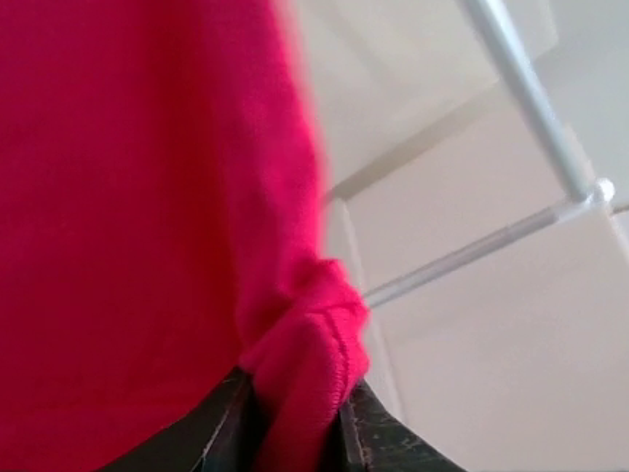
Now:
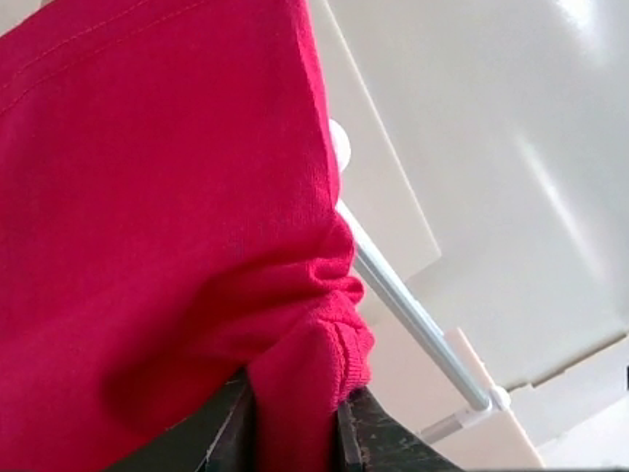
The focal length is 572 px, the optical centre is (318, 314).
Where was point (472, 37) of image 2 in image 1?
out of view
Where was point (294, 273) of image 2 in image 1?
moved
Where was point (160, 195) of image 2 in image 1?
out of view
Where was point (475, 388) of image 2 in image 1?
[576, 176]
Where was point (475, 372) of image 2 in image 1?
[578, 173]
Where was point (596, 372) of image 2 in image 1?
out of view
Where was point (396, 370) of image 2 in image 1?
[493, 171]
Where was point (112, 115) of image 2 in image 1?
out of view
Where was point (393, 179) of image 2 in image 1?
out of view
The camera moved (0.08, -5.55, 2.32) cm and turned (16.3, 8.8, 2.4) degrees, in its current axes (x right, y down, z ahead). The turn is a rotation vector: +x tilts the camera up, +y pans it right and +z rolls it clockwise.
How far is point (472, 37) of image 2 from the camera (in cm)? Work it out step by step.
Same point in image 1: out of view, so can't triangulate
Depth ≈ 61.1 cm
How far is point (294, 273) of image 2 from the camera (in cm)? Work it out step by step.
Same point in image 1: it moved, so can't triangulate
Depth ≈ 12.5 cm
